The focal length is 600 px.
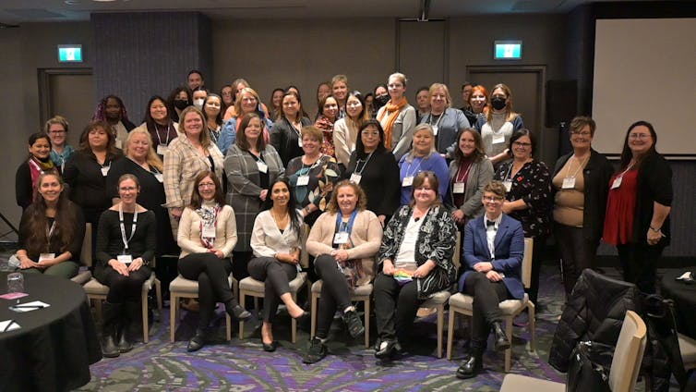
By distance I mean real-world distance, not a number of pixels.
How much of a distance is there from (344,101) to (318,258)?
196 cm

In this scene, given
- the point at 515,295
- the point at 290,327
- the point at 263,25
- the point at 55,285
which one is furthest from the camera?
the point at 263,25

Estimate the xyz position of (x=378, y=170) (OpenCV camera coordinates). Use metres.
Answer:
(0.23, -0.19, 4.45)

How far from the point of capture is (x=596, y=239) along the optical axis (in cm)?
446

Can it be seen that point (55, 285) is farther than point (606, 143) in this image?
No

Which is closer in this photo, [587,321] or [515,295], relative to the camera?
[587,321]

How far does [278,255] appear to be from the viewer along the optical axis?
4238 millimetres

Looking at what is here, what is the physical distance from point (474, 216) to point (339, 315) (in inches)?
51.6

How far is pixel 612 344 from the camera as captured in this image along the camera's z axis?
8.32 feet

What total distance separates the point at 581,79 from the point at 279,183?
4050mm

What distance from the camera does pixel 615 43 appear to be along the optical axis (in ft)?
21.0

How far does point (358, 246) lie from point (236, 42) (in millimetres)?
4447

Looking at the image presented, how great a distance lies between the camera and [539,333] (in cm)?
437

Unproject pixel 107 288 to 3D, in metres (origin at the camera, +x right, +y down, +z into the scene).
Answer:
(-1.65, 0.64, 4.09)

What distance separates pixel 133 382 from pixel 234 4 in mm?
4468

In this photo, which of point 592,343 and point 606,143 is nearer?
point 592,343

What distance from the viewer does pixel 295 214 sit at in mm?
4344

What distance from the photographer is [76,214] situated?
4.16 m

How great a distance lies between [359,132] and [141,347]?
218 centimetres

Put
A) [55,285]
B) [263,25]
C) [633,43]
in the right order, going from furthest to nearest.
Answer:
[263,25]
[633,43]
[55,285]

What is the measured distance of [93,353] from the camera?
10.1 feet

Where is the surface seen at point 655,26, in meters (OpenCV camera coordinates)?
(3.31, -1.82, 6.39)

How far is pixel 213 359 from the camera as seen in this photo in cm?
389
